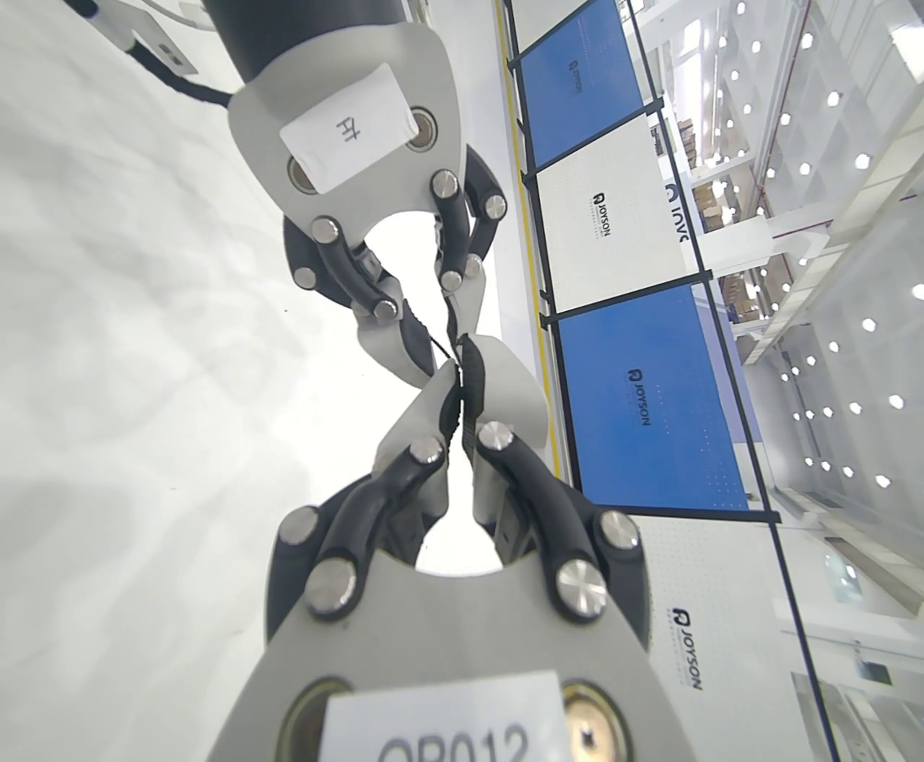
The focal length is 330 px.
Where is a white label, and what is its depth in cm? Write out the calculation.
Pixel: (354, 128)
Edge pixels: (299, 163), (403, 97)
Size in the image = √((403 − 299)² + (163 − 97)²) = 123 px
Actual size ≈ 3.8 cm
Distance = focal length × actual size / size in the image = 330 × 3.8 / 123 = 10.2 cm
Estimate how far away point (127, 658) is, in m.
0.16
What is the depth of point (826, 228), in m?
3.97
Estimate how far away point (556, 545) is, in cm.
6.3
